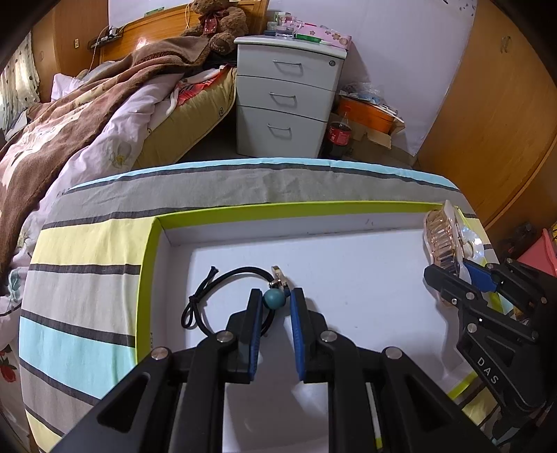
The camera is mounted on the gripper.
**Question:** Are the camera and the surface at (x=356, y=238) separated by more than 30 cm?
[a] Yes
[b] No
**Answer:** b

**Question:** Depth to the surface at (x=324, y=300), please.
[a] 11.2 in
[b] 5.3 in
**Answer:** b

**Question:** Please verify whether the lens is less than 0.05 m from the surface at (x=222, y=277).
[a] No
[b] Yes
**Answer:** a

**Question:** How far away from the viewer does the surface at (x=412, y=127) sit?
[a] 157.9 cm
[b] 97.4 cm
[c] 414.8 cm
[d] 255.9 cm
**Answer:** b

